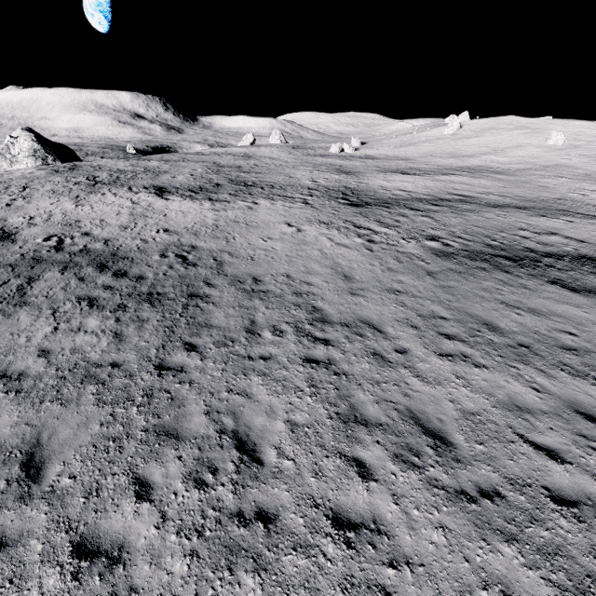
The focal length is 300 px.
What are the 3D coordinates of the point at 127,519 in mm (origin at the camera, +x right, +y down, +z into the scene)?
(-2890, 3740, 5039)

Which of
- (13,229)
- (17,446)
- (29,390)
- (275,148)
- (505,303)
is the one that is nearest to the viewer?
(17,446)

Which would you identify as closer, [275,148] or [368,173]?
[368,173]

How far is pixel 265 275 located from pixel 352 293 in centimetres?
404

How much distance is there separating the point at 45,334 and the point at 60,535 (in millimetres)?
6664

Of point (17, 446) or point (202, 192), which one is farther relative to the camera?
point (202, 192)

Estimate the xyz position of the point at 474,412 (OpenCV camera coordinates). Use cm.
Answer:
(426, 276, 720)

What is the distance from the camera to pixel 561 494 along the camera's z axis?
220 inches

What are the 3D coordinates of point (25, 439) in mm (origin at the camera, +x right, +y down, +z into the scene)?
(-5720, 2963, 6258)

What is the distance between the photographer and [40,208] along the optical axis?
23.0m

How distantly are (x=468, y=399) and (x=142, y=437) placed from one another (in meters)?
7.77

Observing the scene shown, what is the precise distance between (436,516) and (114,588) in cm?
516

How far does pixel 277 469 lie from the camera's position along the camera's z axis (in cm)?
584

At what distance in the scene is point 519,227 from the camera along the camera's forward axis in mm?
22047

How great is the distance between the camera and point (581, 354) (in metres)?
9.25

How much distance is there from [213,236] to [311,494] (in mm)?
15816

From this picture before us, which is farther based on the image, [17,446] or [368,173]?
[368,173]

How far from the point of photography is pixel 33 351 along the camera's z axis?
8648 mm

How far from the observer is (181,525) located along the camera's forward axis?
16.3 ft

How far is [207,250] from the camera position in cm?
1620

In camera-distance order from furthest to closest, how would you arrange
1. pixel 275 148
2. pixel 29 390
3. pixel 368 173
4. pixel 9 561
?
pixel 275 148 → pixel 368 173 → pixel 29 390 → pixel 9 561

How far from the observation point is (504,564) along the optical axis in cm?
464

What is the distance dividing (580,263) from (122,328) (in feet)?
72.6
